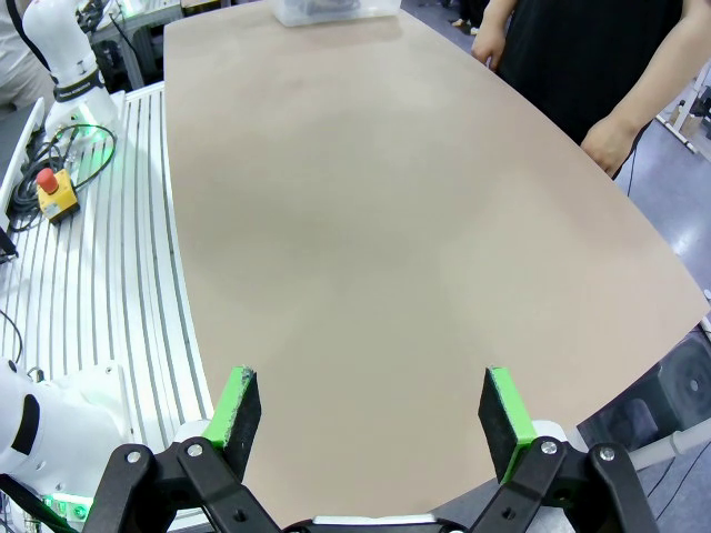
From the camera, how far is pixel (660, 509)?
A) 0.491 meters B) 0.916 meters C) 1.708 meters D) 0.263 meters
B) 0.916 meters
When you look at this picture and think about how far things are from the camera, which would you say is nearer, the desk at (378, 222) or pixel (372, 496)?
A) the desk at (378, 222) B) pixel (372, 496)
B) pixel (372, 496)
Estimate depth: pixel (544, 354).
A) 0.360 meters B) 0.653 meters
A) 0.360 meters
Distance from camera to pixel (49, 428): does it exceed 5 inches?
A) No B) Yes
B) Yes
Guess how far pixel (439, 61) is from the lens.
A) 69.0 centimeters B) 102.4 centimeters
A) 69.0 centimeters
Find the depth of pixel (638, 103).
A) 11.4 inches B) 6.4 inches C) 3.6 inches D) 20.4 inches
D) 20.4 inches
